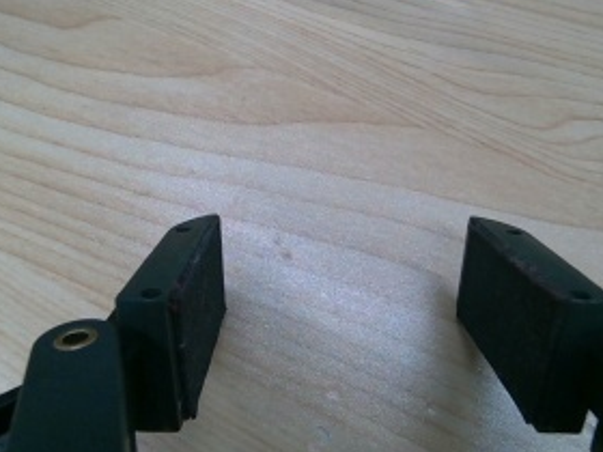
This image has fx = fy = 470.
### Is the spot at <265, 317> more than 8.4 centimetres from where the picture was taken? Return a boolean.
true

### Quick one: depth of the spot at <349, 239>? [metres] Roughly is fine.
Around 0.12 metres.

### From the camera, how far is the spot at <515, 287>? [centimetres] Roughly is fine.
Around 8 centimetres.

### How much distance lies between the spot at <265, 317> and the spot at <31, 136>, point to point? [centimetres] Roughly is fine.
Around 9 centimetres, point to point.

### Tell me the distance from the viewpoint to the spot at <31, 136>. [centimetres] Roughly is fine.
Approximately 13 centimetres.

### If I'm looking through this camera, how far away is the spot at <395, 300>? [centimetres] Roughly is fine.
11 centimetres from the camera.

